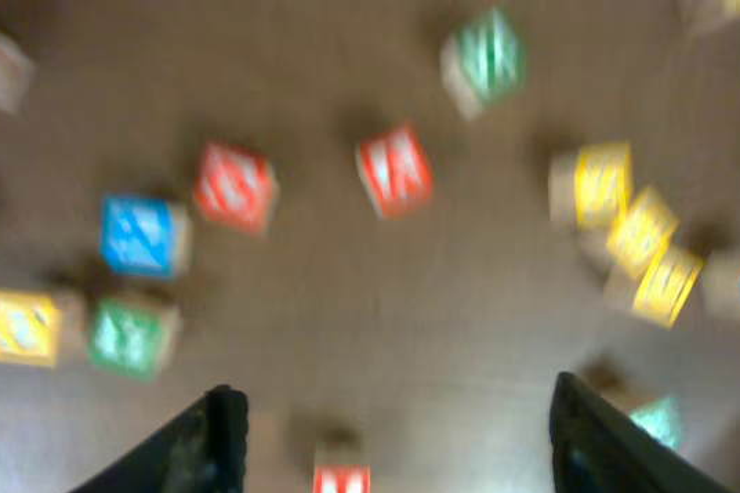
Side offset from my fingertips to the green cube @ <138, 319>, in centimetres? -> 12.1 cm to the left
